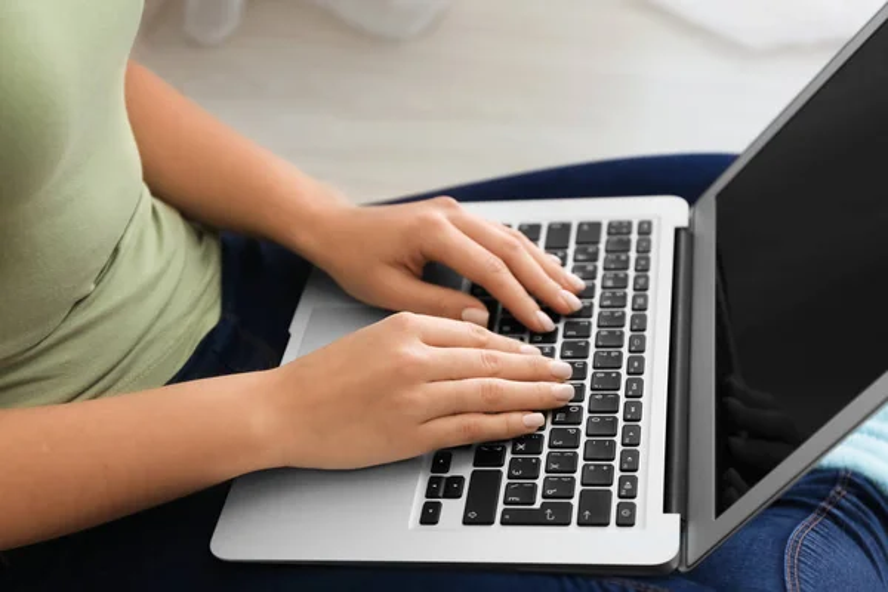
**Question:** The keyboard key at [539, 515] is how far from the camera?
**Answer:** 903 mm

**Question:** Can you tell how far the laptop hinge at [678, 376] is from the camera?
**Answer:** 971 mm

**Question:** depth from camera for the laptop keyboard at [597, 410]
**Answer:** 949 mm

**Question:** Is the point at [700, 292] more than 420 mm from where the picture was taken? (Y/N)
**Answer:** Y

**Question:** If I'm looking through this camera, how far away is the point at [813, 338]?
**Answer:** 914 mm

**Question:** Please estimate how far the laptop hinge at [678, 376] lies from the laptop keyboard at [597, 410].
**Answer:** 53 mm

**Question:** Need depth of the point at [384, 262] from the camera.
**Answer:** 1023 mm

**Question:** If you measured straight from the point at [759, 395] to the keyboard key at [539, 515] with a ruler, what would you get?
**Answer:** 128 mm

